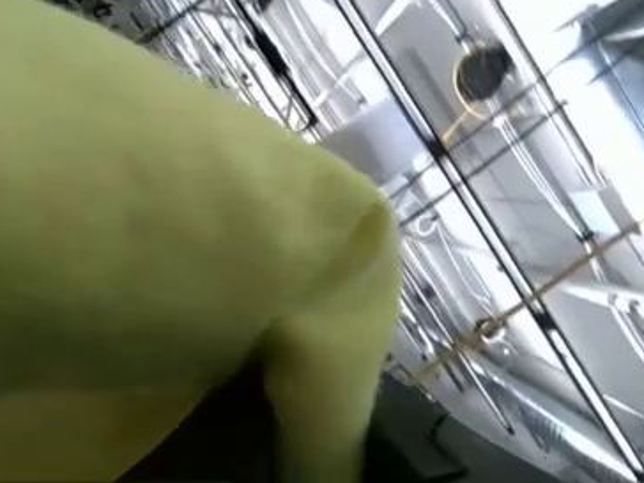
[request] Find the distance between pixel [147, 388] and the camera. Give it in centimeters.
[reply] 9 cm
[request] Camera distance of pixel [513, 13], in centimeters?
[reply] 286 cm
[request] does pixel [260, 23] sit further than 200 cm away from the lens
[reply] yes
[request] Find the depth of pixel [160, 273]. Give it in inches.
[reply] 3 in
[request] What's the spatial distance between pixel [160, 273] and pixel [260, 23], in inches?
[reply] 171 in
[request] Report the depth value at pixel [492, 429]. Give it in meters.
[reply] 4.55 m
